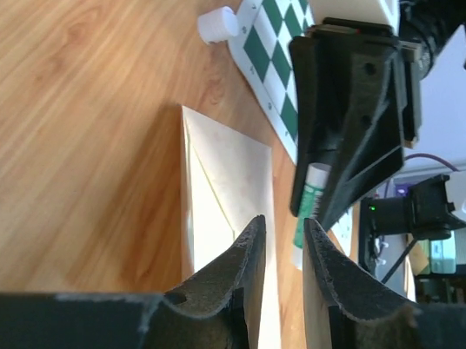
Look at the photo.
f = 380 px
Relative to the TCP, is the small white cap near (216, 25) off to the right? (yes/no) No.
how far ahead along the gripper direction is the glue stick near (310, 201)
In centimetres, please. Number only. 6.9
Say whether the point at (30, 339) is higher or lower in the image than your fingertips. Lower.
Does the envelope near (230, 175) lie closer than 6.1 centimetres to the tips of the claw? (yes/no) No.
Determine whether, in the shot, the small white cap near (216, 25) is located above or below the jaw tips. Above.
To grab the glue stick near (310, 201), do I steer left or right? right
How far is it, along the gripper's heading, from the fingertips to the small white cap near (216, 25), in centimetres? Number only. 14.7
